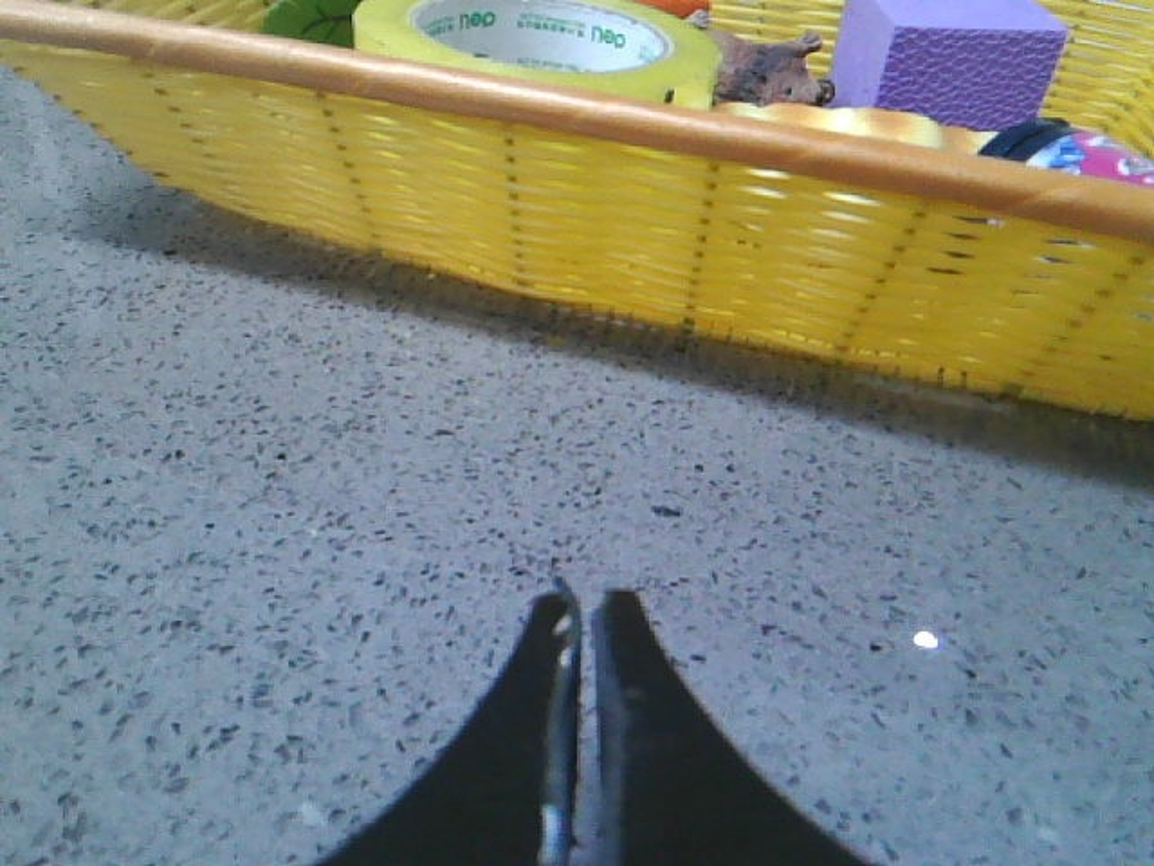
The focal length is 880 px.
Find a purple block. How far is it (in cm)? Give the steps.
Pixel: (947, 62)
Opposite edges: (833, 64), (1057, 64)
Size in pixels = 1057 - 833 = 224 px
Real size: about 8.0 cm
Depth = focal length * real size / size in pixels = 880 * 8.0 / 224 = 31.4 cm
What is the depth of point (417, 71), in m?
0.18
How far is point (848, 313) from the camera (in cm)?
20.8
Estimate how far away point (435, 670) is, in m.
0.15
